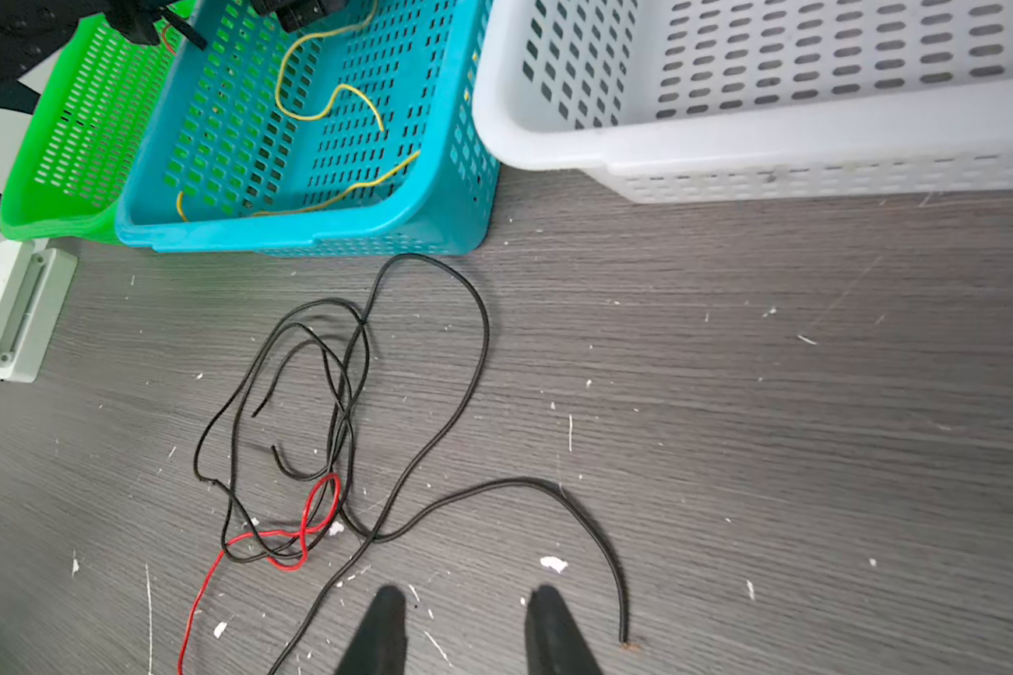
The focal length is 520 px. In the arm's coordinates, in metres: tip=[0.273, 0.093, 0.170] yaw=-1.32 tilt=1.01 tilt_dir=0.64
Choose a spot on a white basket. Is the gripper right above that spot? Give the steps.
White basket: pixel (779, 15)
Where the gripper would land: (670, 589)
Offset right in the image ≈ 0.093 m
Offset up in the image ≈ 0.246 m
Image right, in the arm's axes = (cos(yaw), sin(yaw)) = (cos(-1.32), sin(-1.32)) = (0.248, -0.969)
Image up, in the arm's axes = (-sin(yaw), cos(yaw)) = (0.969, 0.248)
Move = offset right × image right + offset up × image up = 0.093 × (0.248, -0.969) + 0.246 × (0.969, 0.248) = (0.261, -0.029) m
New position = tip + move = (0.273, 0.093) + (0.261, -0.029) = (0.534, 0.064) m
Length of the move = √(0.261² + (-0.029)²) = 0.263 m
Lined up (within 0.02 m)? 0.263 ≥ 0.02, so no
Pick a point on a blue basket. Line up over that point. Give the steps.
Blue basket: pixel (224, 152)
Where the gripper would land: (670, 589)
Offset right in the image ≈ -0.262 m
Offset up in the image ≈ 0.266 m
Image right, in the arm's axes = (cos(yaw), sin(yaw)) = (cos(-1.32), sin(-1.32)) = (0.248, -0.969)
Image up, in the arm's axes = (-sin(yaw), cos(yaw)) = (0.969, 0.248)
Move = offset right × image right + offset up × image up = -0.262 × (0.248, -0.969) + 0.266 × (0.969, 0.248) = (0.193, 0.320) m
New position = tip + move = (0.273, 0.093) + (0.193, 0.320) = (0.466, 0.413) m
Length of the move = √(0.193² + 0.320²) = 0.374 m
Lined up already (within 0.02 m)? 0.374 ≥ 0.02, so no
